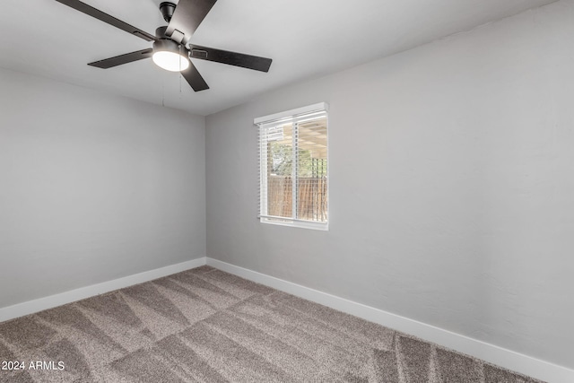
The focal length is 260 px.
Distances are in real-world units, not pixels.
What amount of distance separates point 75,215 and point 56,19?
202cm

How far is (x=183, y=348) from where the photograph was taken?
204 cm

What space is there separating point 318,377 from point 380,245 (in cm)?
118

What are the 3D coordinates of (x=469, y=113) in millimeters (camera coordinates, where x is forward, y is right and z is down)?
(1923, 1361, -582)

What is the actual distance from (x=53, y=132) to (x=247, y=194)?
86.5 inches

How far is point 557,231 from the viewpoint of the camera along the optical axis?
1649mm

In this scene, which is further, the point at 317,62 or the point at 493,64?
the point at 317,62

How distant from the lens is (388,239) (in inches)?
91.4

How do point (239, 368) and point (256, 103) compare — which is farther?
point (256, 103)

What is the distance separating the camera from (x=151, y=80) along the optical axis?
2.74 m

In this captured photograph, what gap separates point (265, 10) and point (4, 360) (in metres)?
3.14

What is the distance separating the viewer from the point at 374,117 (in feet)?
7.82

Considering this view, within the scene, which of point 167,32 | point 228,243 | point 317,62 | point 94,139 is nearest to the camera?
point 167,32

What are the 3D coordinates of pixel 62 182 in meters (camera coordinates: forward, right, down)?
(2.81, -2.45, -0.10)

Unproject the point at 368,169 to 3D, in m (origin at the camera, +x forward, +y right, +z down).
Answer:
(2.43, 0.77, -0.20)

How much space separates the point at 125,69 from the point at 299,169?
200cm

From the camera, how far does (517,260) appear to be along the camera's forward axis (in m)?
1.77

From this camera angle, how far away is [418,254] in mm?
2172

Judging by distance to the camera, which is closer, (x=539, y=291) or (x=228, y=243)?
(x=539, y=291)

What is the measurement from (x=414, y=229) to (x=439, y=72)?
50.4 inches

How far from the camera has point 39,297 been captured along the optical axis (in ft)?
8.74

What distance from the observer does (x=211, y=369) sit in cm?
182

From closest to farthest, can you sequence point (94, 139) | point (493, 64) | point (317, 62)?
point (493, 64)
point (317, 62)
point (94, 139)
